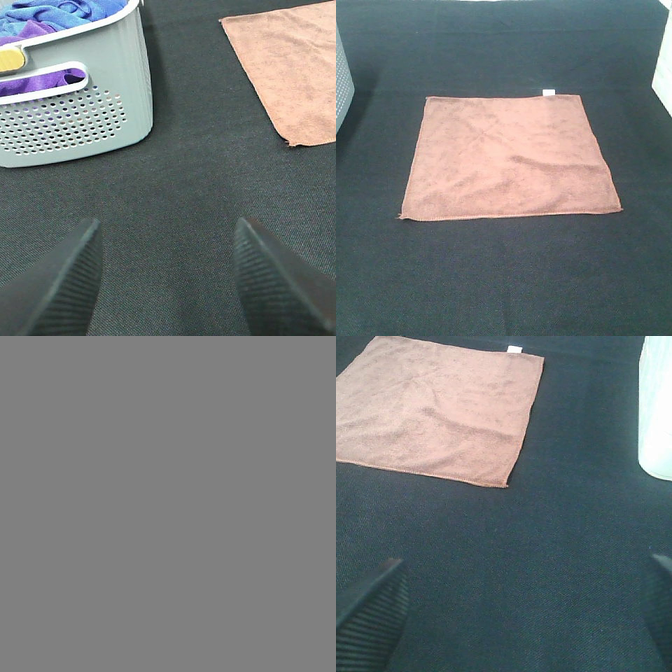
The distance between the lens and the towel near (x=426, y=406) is 55 cm.
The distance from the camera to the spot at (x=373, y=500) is 45 cm.
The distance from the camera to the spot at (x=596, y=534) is 42 cm.
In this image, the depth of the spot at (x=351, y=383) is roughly 59 cm.
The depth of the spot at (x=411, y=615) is 36 cm.
